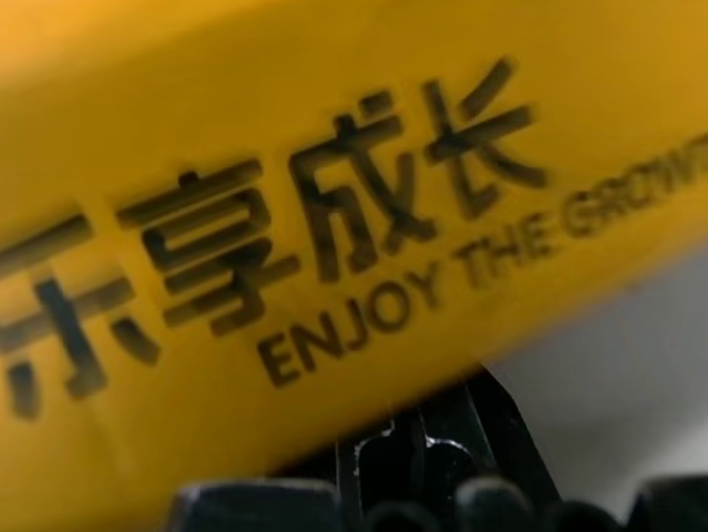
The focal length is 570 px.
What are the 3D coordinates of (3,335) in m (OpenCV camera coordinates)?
(-0.047, 0.009, 0.073)

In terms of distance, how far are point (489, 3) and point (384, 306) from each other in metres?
0.04

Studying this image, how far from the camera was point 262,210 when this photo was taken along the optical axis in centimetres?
7.5

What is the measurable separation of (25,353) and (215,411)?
0.03 m

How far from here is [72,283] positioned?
74mm

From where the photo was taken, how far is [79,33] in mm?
72

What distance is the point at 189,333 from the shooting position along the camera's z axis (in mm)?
76

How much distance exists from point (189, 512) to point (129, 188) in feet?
0.14

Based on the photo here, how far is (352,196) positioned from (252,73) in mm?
21

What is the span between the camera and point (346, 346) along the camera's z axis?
0.232 ft

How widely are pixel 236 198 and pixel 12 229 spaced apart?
29 mm

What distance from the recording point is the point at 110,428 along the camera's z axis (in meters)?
0.08

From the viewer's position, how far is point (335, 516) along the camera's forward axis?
0.195 ft

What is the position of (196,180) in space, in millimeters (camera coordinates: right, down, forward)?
(-21, -11, 75)

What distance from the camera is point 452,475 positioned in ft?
0.22

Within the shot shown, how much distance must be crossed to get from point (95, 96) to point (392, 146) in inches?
1.53

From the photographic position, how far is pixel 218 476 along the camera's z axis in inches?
3.06

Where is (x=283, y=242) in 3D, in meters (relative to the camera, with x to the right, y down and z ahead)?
(-0.009, -0.003, 0.074)
